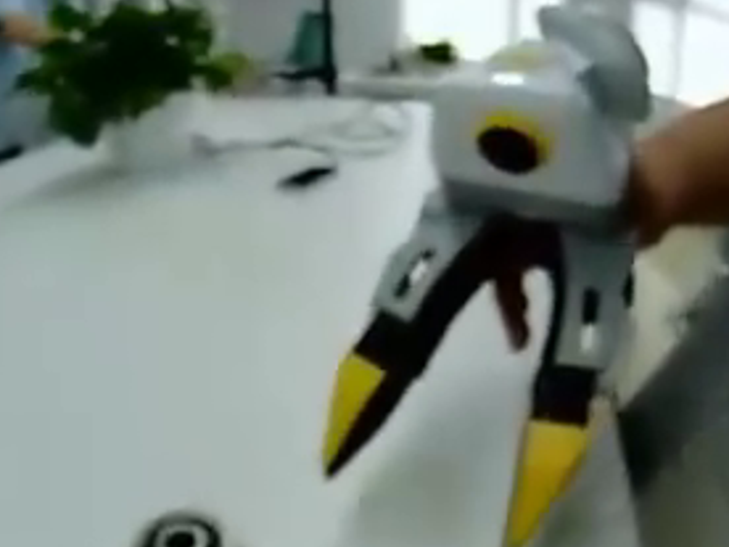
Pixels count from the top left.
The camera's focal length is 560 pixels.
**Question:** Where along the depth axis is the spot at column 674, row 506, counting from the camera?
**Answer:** 10.0 in.

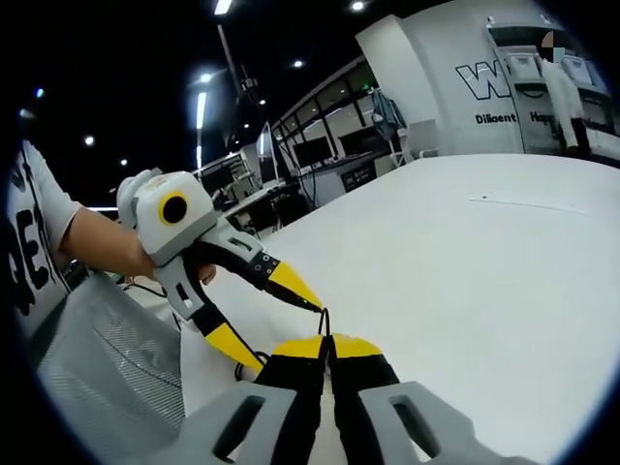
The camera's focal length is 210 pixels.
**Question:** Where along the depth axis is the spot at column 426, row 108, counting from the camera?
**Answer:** 64.7 in.

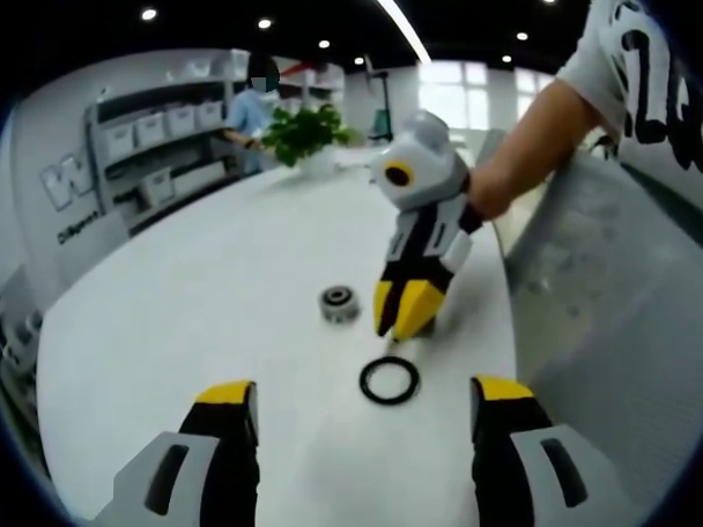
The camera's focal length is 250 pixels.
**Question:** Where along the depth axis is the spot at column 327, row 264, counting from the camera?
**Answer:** 13.8 in.

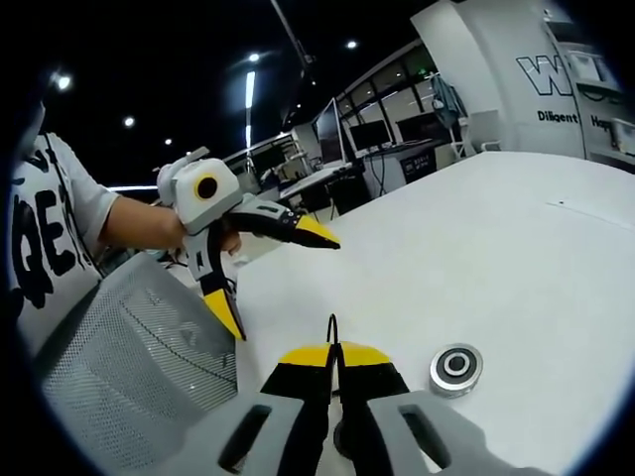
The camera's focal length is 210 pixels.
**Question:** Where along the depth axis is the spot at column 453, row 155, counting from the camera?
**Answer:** 74.2 in.

